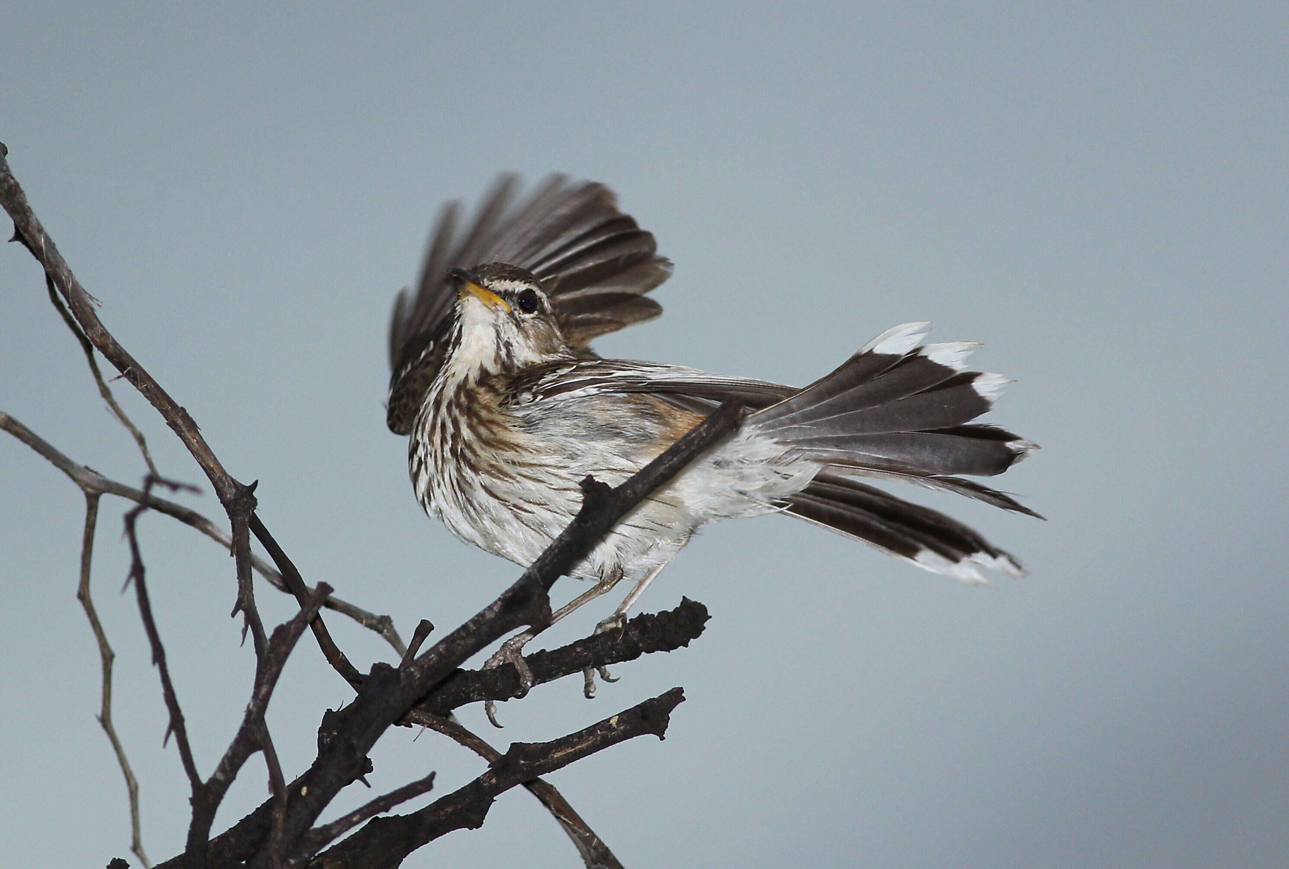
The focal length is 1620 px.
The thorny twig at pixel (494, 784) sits 30.9 centimeters from the camera.
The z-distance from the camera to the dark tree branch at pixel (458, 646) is 29.1 centimeters.
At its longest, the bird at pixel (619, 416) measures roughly 16.7 centimeters.
